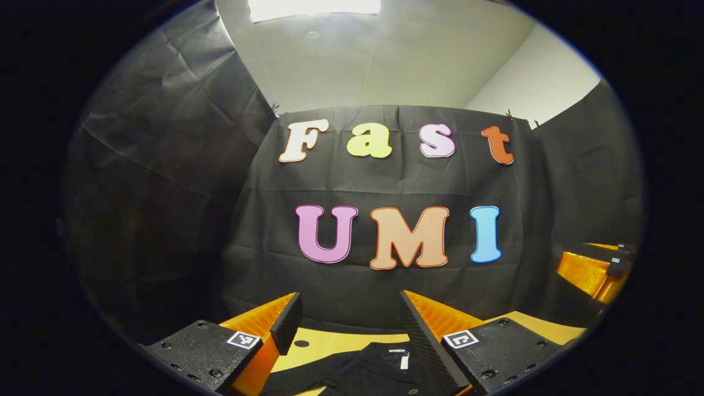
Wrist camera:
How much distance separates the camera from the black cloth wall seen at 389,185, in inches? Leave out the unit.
34.7

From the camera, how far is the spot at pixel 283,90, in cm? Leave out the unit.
222.2

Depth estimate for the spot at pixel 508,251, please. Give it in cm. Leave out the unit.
62.1

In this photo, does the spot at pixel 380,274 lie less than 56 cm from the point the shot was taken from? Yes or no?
no

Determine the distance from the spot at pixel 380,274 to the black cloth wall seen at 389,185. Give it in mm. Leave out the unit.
452

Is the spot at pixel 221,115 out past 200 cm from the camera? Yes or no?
no

